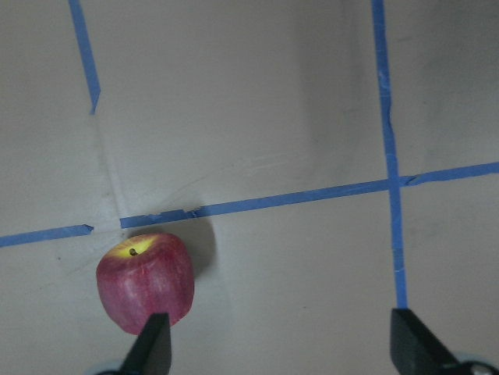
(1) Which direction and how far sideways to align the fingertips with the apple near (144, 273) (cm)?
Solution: 9.2 centimeters to the left
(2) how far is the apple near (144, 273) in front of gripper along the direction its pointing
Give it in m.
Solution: 0.107 meters
